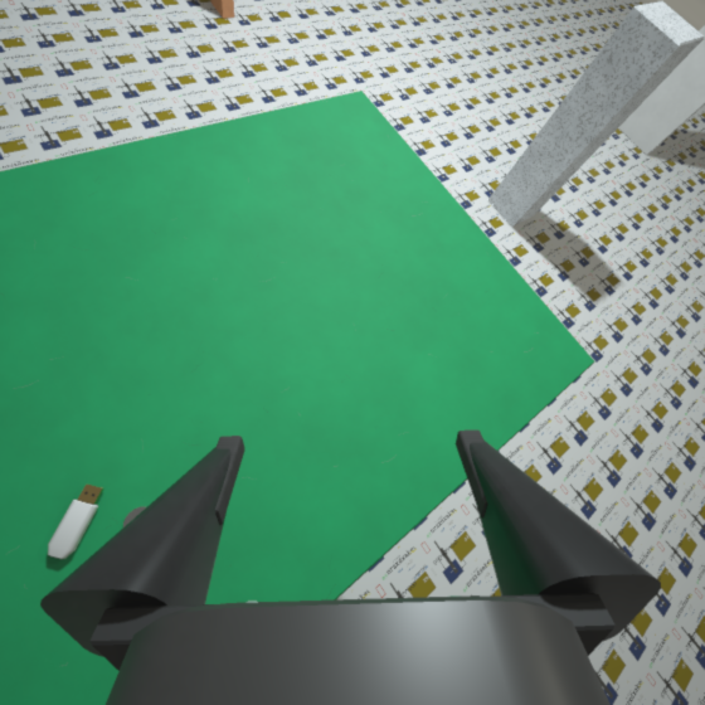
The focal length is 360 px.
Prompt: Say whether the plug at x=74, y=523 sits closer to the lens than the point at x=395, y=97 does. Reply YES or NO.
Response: YES

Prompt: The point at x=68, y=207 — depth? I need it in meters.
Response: It's about 0.356 meters away.

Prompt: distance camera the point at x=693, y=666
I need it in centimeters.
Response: Approximately 98.4 centimeters.

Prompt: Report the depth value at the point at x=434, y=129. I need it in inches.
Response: That's 63.8 inches.

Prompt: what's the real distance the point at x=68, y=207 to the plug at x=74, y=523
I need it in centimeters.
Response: Roughly 29.9 centimeters in a straight line.

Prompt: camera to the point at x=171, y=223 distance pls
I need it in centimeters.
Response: Maybe 37.7 centimeters.

